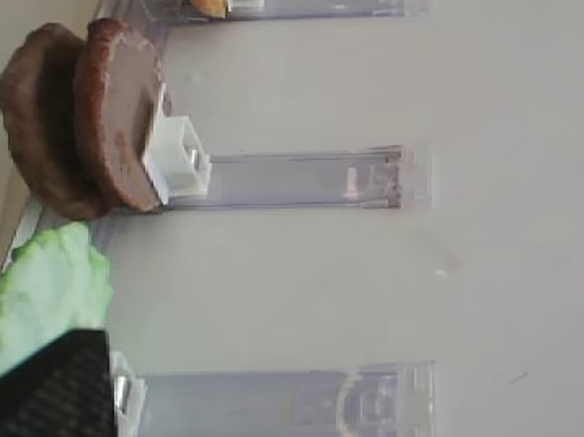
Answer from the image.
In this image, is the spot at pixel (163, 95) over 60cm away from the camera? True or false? False.
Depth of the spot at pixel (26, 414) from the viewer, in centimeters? Estimated at 9.6cm.
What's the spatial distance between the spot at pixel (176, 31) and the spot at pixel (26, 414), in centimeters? About 39.2cm.
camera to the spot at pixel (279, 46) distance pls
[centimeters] 44.9cm or so.
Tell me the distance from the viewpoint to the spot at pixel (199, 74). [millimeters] The camera is 443mm from the spot at pixel (199, 74).
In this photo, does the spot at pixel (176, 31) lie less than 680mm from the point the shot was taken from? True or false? True.
